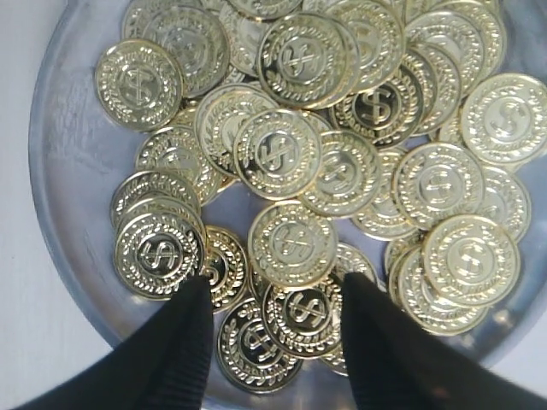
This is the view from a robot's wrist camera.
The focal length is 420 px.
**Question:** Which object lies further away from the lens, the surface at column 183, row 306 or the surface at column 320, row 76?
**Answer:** The surface at column 320, row 76

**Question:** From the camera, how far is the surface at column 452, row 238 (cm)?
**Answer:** Approximately 15.8 centimetres

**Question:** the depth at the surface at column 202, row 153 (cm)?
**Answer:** Approximately 16.1 centimetres

